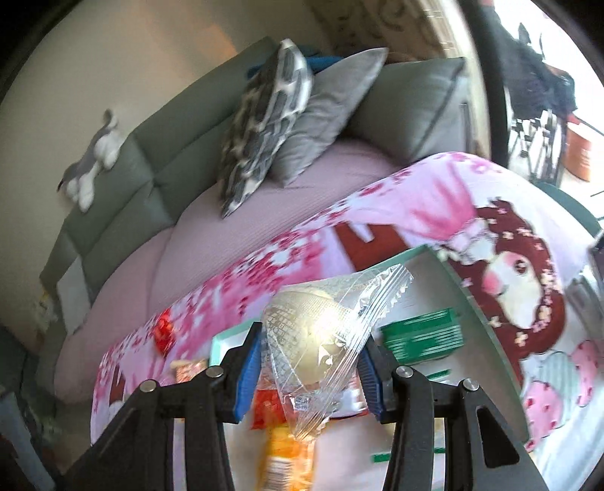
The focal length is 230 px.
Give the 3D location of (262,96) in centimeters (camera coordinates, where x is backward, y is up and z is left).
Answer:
(-34.5, 31.8, 8.2)

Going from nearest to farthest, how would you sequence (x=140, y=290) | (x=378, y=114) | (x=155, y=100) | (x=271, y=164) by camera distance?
(x=378, y=114) → (x=271, y=164) → (x=140, y=290) → (x=155, y=100)

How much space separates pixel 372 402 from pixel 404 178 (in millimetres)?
373

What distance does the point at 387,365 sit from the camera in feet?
0.266

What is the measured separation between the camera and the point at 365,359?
91 millimetres

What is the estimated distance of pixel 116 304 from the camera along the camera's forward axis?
64.1 centimetres

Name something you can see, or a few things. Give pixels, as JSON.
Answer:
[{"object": "clear-wrapped bun", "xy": [313, 344]}]

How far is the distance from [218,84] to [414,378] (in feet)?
3.597

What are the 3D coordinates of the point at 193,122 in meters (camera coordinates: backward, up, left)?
(-0.758, 0.605, 0.474)

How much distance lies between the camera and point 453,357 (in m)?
0.170

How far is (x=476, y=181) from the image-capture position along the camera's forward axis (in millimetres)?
276

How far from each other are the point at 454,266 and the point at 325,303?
0.195m

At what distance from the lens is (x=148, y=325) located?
43.3 centimetres

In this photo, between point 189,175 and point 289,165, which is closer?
point 289,165

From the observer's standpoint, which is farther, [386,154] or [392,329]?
[386,154]

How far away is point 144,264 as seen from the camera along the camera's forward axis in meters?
0.725

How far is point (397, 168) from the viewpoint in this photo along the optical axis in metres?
0.409

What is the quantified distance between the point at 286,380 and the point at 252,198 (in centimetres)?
47.4
